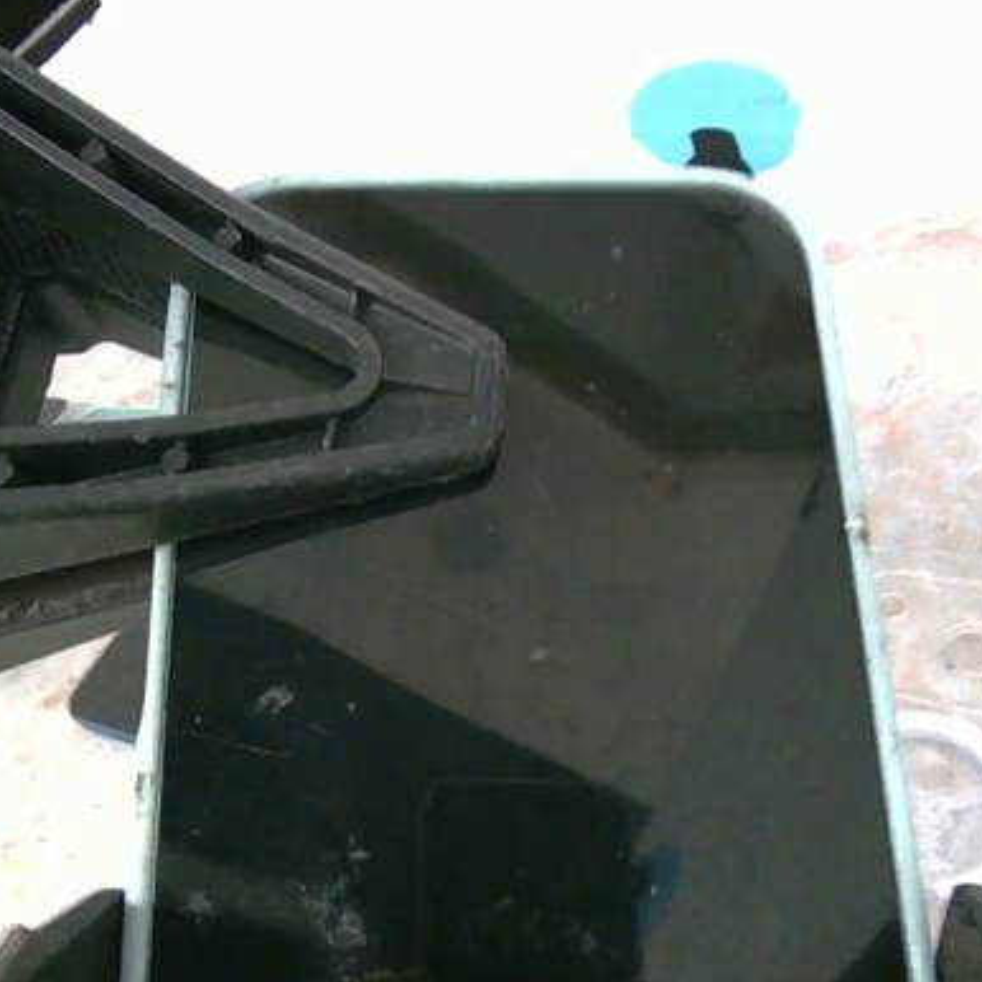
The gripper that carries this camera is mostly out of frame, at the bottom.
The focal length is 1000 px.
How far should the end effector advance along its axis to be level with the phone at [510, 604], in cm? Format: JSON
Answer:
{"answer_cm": 1.8}
